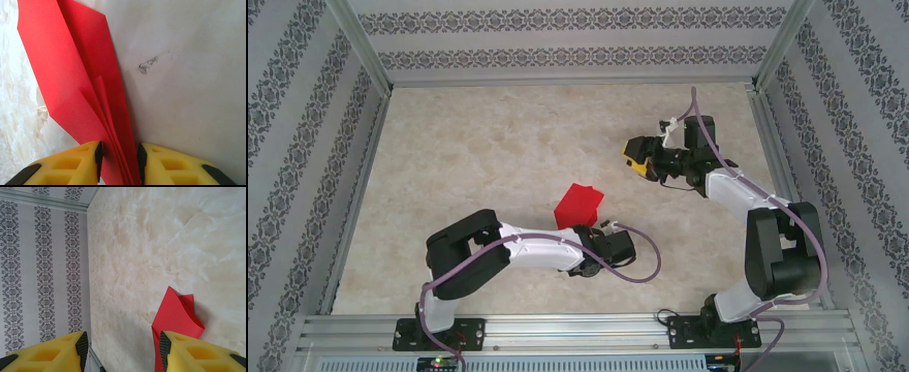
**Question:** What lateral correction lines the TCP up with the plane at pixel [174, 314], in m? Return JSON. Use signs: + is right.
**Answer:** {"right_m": 0.085}

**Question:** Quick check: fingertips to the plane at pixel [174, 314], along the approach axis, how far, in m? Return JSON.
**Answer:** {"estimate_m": 0.130}

